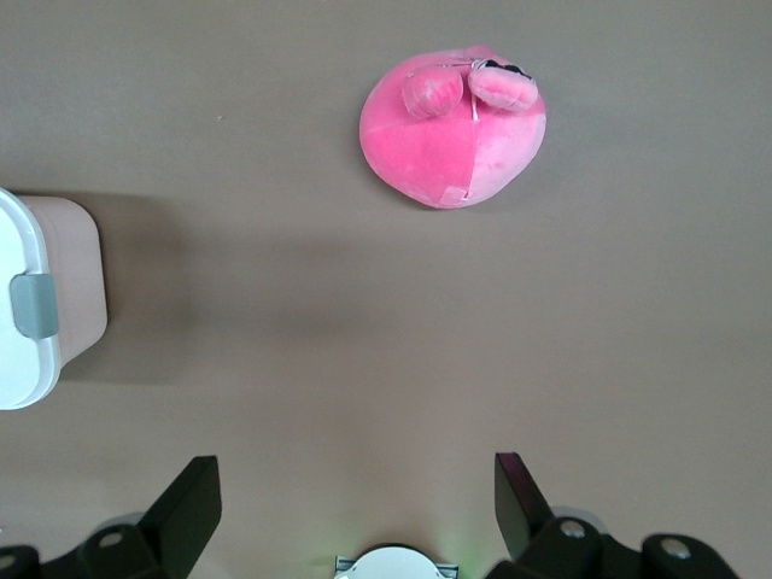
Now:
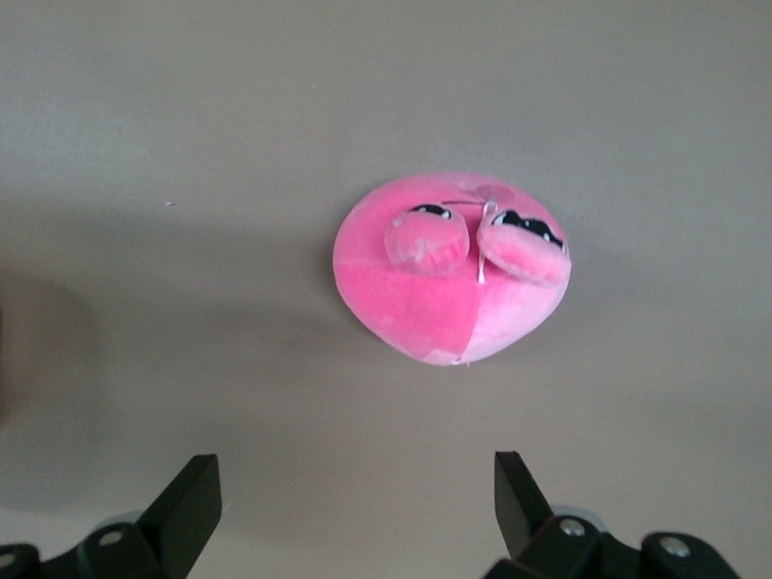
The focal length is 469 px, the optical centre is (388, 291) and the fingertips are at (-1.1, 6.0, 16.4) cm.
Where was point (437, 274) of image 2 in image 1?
[443, 111]
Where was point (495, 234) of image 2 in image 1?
[480, 74]
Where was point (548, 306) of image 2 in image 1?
[530, 144]
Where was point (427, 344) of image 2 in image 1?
[441, 182]
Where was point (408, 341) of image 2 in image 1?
[427, 185]
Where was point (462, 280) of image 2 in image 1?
[461, 121]
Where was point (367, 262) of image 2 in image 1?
[388, 124]
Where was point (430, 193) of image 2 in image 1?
[430, 62]
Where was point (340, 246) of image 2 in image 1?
[365, 120]
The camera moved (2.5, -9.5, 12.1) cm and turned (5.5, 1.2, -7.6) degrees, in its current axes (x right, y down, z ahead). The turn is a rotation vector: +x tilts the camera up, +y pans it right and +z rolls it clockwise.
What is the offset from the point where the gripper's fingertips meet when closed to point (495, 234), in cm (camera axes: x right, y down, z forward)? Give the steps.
In image 1: (480, 74)
Lens distortion: small
With the camera's turn undone = (480, 74) rotated by (-5.5, -1.2, 7.6) degrees = (490, 140)
Parallax in y = 140 - 234 = -94 px
Pixels from centre = 140 - 291 = -151 px
Depth = (focal length * move down - pixels from centre * move ahead) / parallax = (469 * (-9.5) - (-151) * 12.1) / (-94) = (-4455.5 - (-1827.1)) / (-94) = -2628.4 / (-94) = 28.0 cm
Right of the camera = (x - centre x) * depth / focal length = (495 - 388) * 28.0 / 469 = 6.4 cm
Down from the camera = (y - centre y) * depth / focal length = (234 - 291) * 28.0 / 469 = -3.4 cm
From the fingertips = (right, down, depth) - fingertips = (6.4, -3.4, 28.0) - (-1.1, 6.0, 16.4) = (7.5, -9.4, 11.6) cm
Between the fingers? no
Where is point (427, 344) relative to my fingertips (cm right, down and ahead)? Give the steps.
In image 1: (441, 182)
Lens distortion: small
With the camera's turn undone = (441, 182) rotated by (-5.5, -1.2, 7.6) degrees = (441, 236)
Parallax in y = 236 - 344 = -108 px
Pixels from centre = 236 - 291 = -55 px
Depth = (focal length * move down - pixels from centre * move ahead) / parallax = (469 * (-9.5) - (-55) * 12.1) / (-108) = (-4455.5 - (-665.5)) / (-108) = -3790 / (-108) = 35.1 cm
Right of the camera = (x - centre x) * depth / focal length = (427 - 388) * 35.1 / 469 = 2.9 cm
Down from the camera = (y - centre y) * depth / focal length = (344 - 291) * 35.1 / 469 = 4.0 cm
From the fingertips = (right, down, depth) - fingertips = (2.9, 4.0, 35.1) - (-1.1, 6.0, 16.4) = (4.0, -2.0, 18.7) cm
Between the fingers? no
